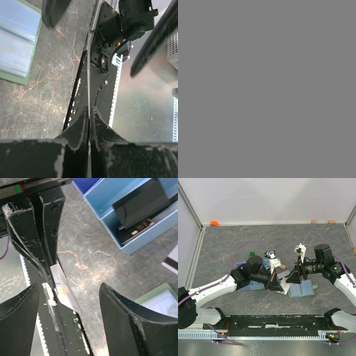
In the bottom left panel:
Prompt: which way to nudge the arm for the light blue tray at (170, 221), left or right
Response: right

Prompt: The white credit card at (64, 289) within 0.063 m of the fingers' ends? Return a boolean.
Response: true

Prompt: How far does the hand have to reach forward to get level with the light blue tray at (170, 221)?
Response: 151 mm

